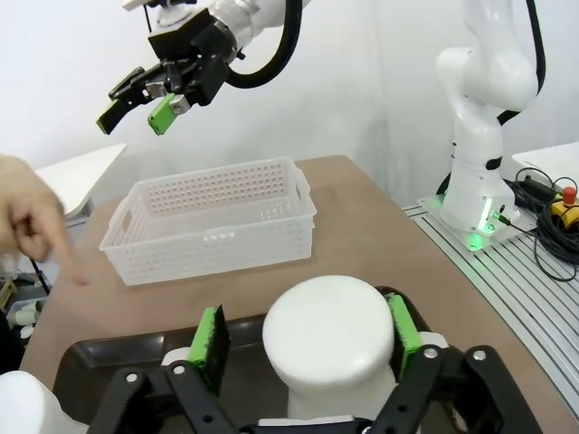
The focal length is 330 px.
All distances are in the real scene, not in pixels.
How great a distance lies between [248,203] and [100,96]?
3.242 feet

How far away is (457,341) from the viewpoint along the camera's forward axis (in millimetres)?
297

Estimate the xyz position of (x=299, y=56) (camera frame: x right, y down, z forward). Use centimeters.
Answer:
(4.7, -70.8, 129.6)

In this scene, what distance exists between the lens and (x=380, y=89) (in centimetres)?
147.1

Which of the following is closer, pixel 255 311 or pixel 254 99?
pixel 255 311

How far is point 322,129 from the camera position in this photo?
4.910 ft

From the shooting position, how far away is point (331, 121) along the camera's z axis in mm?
1492

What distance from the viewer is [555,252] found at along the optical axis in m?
0.588

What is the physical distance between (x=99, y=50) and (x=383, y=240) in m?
1.261

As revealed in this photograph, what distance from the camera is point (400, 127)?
5.211 ft

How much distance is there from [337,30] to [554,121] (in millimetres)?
1648

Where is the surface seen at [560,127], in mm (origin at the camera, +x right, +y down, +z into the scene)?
(1918, -655, 1675)

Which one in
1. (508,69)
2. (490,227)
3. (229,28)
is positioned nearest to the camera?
(229,28)

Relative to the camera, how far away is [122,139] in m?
1.219

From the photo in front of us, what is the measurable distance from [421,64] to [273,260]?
1.476 m

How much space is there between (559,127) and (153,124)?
252.9 centimetres

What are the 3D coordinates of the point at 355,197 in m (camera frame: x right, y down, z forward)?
(0.117, -0.040, 0.564)

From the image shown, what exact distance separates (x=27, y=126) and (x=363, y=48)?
1.566m

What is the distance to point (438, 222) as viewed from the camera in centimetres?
74.1

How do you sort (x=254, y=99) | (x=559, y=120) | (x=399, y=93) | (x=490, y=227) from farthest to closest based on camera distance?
(x=559, y=120), (x=399, y=93), (x=254, y=99), (x=490, y=227)

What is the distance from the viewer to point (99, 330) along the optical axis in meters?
0.343
